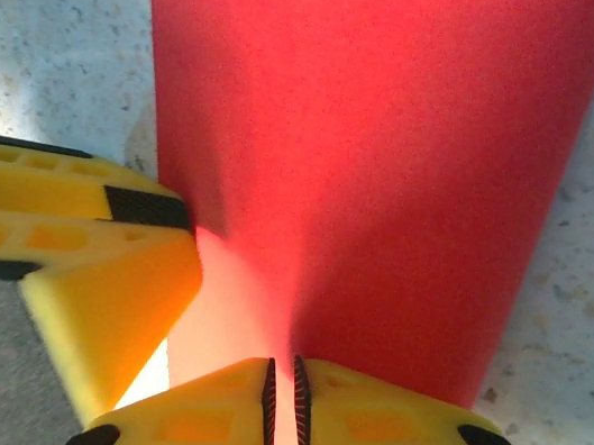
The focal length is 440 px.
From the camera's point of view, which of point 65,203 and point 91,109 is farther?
point 91,109

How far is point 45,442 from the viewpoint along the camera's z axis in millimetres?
79

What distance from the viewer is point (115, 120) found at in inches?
5.01

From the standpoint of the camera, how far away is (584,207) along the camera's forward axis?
0.06m

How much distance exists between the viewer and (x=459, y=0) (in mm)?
61

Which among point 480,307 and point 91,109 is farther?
point 91,109

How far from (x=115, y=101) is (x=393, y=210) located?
0.295 ft

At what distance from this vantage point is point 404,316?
0.08 meters

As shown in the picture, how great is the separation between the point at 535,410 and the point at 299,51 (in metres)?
0.08

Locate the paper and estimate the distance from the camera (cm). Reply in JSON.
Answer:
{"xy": [390, 110], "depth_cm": 7.3}

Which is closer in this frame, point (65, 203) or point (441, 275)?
point (441, 275)

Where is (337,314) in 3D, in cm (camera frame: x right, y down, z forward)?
(0.8, 1.8, 8.9)

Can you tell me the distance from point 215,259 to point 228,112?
1.49 inches

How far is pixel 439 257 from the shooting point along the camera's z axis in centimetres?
7.5

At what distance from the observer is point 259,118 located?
90 millimetres

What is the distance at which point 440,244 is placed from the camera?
2.92 inches

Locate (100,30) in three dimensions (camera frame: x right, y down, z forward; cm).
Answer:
(-5.4, -5.3, 11.8)

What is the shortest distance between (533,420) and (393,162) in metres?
0.05
